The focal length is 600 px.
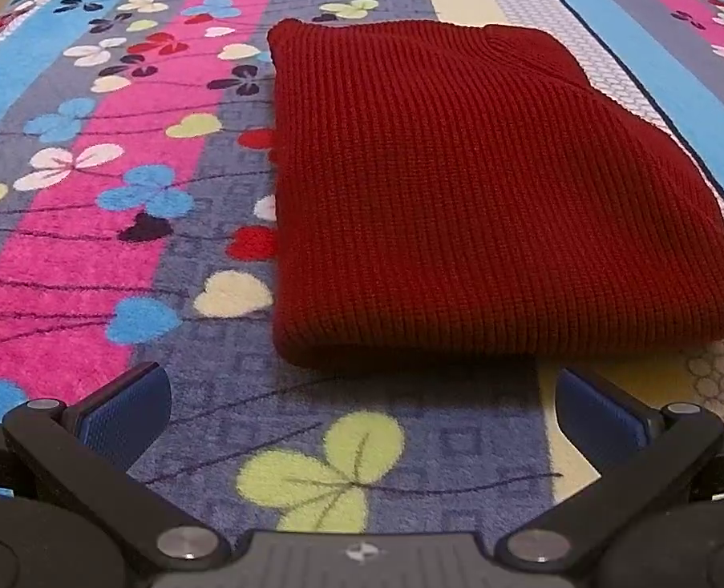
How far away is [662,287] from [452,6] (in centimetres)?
56.9

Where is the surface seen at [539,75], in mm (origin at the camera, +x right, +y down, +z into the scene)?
(112, -135, 345)

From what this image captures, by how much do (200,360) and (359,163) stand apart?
0.432ft

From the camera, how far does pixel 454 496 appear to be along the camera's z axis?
255 mm

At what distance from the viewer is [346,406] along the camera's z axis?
0.286 metres

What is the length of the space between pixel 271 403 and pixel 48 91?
0.418 metres

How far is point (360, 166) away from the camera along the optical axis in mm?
305

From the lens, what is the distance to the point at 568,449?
27.1 cm

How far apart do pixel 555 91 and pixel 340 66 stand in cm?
14.0

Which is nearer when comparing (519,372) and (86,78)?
(519,372)

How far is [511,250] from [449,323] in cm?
4.7

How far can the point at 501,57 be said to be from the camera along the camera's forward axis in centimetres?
37.4

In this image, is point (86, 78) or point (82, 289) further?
point (86, 78)

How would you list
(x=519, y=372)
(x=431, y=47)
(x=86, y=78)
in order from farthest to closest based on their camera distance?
(x=86, y=78), (x=431, y=47), (x=519, y=372)

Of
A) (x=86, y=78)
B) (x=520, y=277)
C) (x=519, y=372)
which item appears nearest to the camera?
(x=520, y=277)

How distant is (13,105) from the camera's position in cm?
48.0

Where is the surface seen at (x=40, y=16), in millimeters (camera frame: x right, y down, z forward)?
(-429, -354, 643)

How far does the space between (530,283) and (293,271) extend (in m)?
0.112

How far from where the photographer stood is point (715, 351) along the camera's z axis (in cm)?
31.2

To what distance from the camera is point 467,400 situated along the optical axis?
0.950 feet

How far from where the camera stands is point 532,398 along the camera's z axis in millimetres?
291

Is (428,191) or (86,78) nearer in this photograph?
(428,191)

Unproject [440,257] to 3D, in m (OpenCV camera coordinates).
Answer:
(0.037, -0.017, 0.278)
